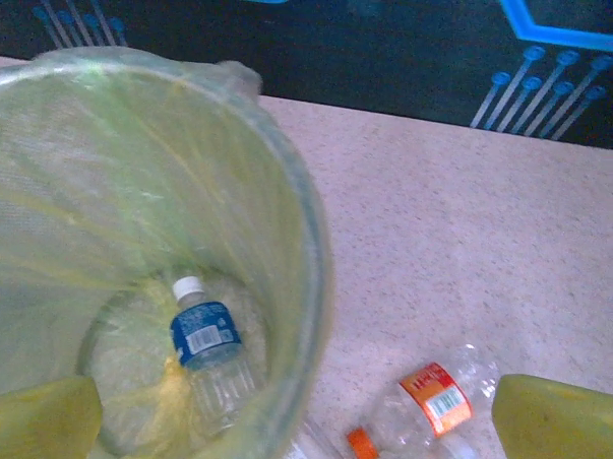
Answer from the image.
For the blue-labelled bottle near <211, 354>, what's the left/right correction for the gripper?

Left: 7.5 centimeters.

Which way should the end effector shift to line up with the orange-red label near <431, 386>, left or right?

Right.

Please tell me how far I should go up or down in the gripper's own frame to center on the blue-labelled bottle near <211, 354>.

Down: 18.5 centimeters.

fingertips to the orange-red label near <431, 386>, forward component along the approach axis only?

20.5 centimeters.

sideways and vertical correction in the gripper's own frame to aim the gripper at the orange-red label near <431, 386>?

Right: 12.9 centimeters / down: 20.5 centimeters.

